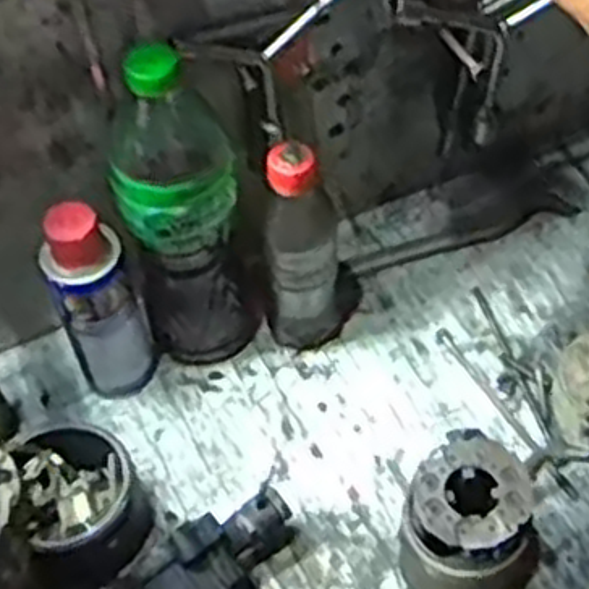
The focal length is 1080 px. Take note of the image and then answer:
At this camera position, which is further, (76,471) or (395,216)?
(395,216)

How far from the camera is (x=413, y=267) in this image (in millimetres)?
871

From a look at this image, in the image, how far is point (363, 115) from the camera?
80.8 cm

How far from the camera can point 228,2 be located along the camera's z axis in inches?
26.19

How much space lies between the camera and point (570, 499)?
2.423 feet

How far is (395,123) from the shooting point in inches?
32.51

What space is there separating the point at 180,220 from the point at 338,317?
0.201 metres

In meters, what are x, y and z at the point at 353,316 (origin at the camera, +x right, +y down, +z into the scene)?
(0.047, 0.017, 0.843)

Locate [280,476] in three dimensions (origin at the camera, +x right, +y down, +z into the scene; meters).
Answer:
(-0.009, 0.128, 0.762)

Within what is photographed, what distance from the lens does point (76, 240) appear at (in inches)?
26.95

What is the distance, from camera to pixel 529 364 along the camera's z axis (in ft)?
2.626

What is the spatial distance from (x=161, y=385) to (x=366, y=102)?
0.849 feet

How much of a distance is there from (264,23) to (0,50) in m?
0.156

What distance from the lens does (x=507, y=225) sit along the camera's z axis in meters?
0.889

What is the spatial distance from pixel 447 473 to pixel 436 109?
0.297 metres

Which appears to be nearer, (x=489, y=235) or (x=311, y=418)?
(x=311, y=418)

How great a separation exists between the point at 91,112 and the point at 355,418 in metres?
0.282

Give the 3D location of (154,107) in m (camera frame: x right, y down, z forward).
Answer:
(-0.081, -0.110, 0.651)

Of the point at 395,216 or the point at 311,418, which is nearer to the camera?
the point at 311,418

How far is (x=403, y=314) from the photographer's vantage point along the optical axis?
841 millimetres

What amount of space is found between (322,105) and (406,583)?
0.340 metres
